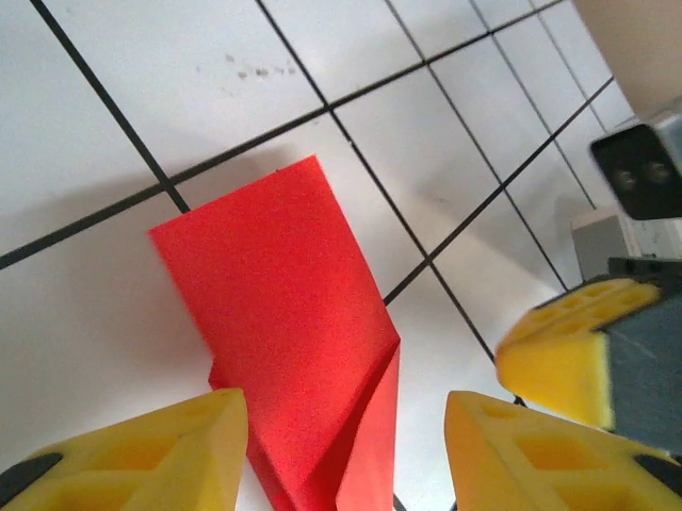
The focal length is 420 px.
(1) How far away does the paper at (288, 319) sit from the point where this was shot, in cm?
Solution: roughly 15.6 cm
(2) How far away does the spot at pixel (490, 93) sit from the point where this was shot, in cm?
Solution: roughly 32.0 cm
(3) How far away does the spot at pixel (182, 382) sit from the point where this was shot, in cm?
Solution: roughly 15.5 cm
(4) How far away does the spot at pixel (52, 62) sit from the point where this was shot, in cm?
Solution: roughly 15.9 cm
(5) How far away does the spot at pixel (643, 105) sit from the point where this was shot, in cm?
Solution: roughly 49.9 cm
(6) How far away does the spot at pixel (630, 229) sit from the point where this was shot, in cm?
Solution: roughly 29.6 cm
